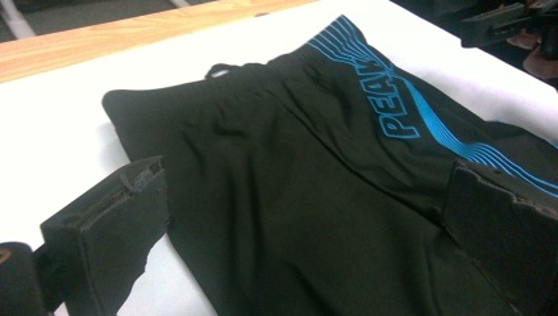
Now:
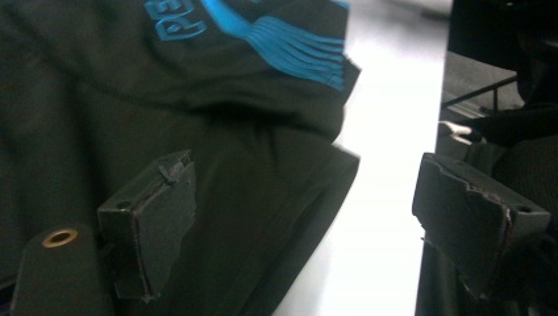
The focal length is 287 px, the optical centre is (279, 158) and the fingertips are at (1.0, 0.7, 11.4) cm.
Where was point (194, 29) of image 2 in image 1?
[410, 132]
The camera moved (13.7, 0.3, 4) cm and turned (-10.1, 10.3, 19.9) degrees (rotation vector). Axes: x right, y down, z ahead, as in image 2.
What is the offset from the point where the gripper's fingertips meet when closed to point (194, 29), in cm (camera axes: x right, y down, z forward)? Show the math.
In image 1: (410, 132)
Lens distortion: small
Corrected for the turn = (410, 132) rotated by (10.1, -10.3, -19.9) degrees = (332, 49)
Shift in x = 332 - 194 = 138 px
Pixels from centre = 332 - 279 = 53 px
Depth = (focal length × move right - pixels from centre × move ahead) / shift = (287 × 13.7 - 53 × 4) / 138 = (3931.9 - 212) / 138 = 3719.9 / 138 = 27.0 cm
Right of the camera = (x - centre x) × depth / focal length = (194 - 279) × 27.0 / 287 = -8.0 cm
Down from the camera = (y - centre y) × depth / focal length = (29 - 158) × 27.0 / 287 = -12.1 cm
From the fingertips = (right, down, depth) - fingertips = (-8.0, -12.1, 27.0) - (1.0, 0.7, 11.4) = (-9.0, -12.8, 15.6) cm
Is that point where the fingertips would close? no
